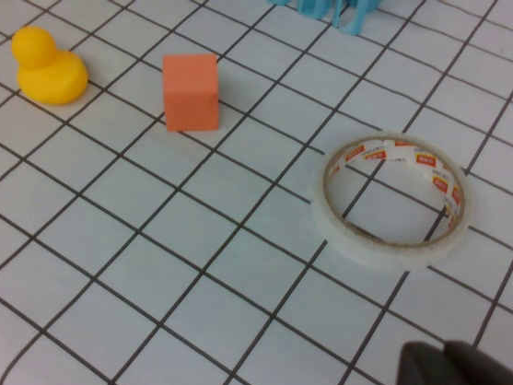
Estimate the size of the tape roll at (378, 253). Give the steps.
Real size ≈ 9.2 cm
Edges: (316, 183), (469, 221)
Apparent size = √((469 - 316)² + (221 - 183)²) = 158 px
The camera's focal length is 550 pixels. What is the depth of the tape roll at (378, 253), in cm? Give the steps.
Depth = focal length · real size / apparent size = 550 · 9.2 / 158 = 32.0 cm
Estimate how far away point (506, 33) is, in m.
0.455
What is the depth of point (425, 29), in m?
0.456
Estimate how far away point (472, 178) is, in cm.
37.5
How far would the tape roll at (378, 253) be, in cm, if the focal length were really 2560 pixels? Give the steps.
Depth = focal length · real size / apparent size = 2560 · 9.2 / 158 = 149.1 cm
